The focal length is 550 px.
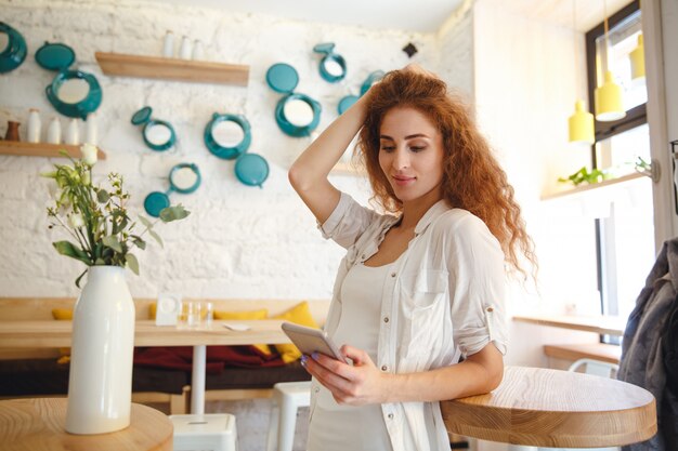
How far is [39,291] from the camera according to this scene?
10.9 feet

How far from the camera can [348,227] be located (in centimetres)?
141

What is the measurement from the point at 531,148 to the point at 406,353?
2538 mm

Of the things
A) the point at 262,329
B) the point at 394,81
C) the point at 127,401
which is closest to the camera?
the point at 127,401

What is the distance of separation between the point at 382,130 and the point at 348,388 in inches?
24.1

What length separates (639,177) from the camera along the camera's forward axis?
2.48 metres

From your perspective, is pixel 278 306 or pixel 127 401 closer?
pixel 127 401

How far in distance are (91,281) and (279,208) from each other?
2658 millimetres

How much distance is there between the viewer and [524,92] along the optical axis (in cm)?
329

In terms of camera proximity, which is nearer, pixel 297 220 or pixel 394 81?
pixel 394 81

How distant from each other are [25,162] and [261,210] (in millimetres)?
1473

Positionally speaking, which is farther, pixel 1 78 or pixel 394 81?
pixel 1 78

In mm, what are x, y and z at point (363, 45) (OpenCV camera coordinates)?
(175, -1290, 3916)

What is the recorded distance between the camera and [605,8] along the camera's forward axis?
3.19 metres

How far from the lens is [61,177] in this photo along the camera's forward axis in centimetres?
106

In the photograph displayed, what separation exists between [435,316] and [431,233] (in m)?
0.17

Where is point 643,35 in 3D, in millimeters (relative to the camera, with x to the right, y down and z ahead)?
(1122, -701, 2008)

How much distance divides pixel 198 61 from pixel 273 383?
2006 mm

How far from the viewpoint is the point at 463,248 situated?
1035 mm

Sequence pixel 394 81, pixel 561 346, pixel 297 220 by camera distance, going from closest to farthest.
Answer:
1. pixel 394 81
2. pixel 561 346
3. pixel 297 220

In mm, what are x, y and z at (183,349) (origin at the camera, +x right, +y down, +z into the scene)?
(-870, 697, 3053)

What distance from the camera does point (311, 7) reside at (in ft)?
11.9

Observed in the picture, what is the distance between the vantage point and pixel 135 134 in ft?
11.6
